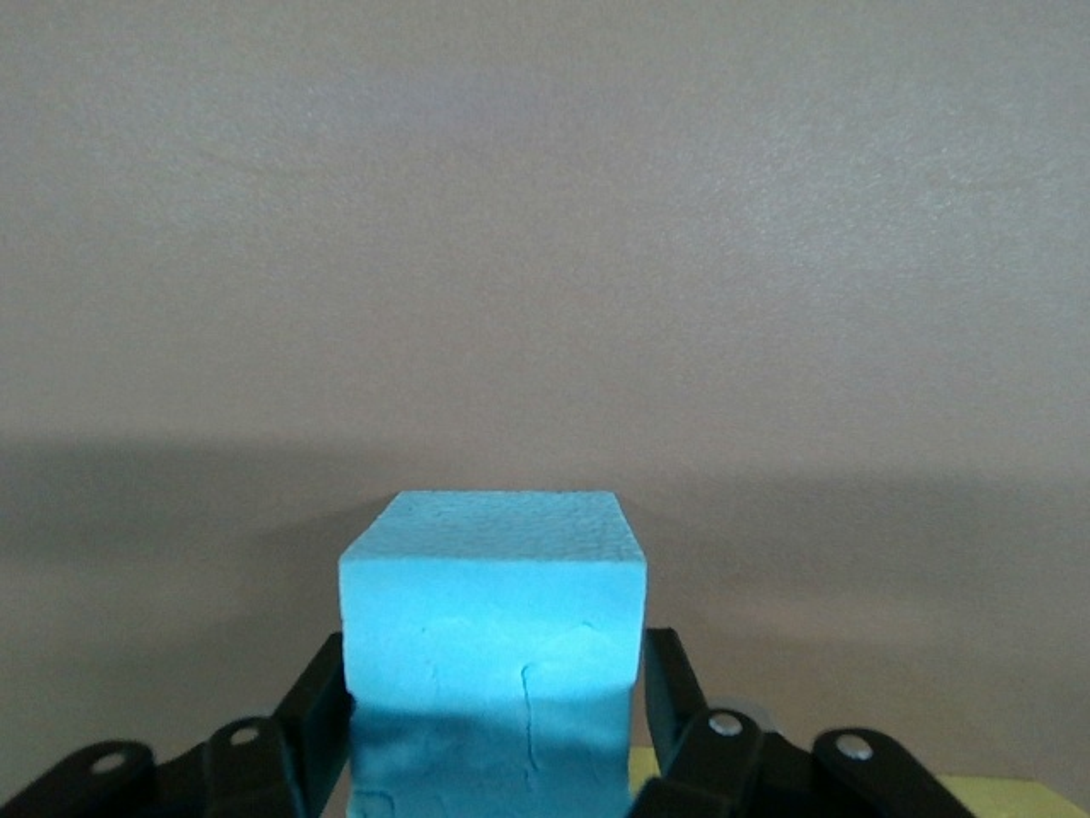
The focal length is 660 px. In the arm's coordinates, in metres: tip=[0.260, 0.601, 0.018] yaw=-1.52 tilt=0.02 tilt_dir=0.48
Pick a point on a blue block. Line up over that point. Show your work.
Blue block: at (494, 604)
Spot straight below the gripper: (505, 651)
Gap right in the picture ≈ 0.001 m
Gap up in the picture ≈ 0.027 m
Picture right, in the arm's axes = (cos(yaw), sin(yaw)) = (cos(-1.52), sin(-1.52)) = (0.051, -0.999)
Picture up, in the arm's axes = (-sin(yaw), cos(yaw)) = (0.999, 0.051)
Move = gap right · picture right + gap up · picture up = 0.001 · (0.051, -0.999) + 0.027 · (0.999, 0.051) = (0.027, 0.000) m
Target = tip + move = (0.260, 0.601) + (0.027, 0.000) = (0.287, 0.601) m
Length of the move = √(0.027² + 0.000²) = 0.027 m
Lined up to begin with (within 0.02 m)? 0.027 ≥ 0.02, so no
